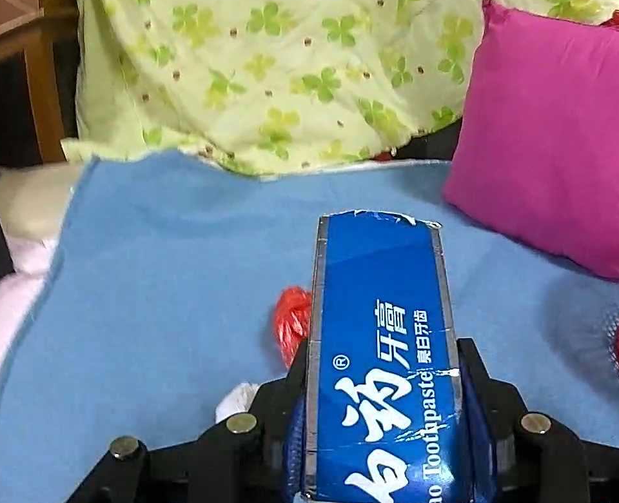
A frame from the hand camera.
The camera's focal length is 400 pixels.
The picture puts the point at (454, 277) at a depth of 49.2 centimeters.
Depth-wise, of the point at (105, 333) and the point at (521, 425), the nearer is the point at (521, 425).
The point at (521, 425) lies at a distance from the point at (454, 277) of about 44.6 centimeters.
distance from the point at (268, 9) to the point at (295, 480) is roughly 106.1 centimeters
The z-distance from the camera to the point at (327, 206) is 68.3 centimeters.
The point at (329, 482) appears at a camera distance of 8.2 centimeters.
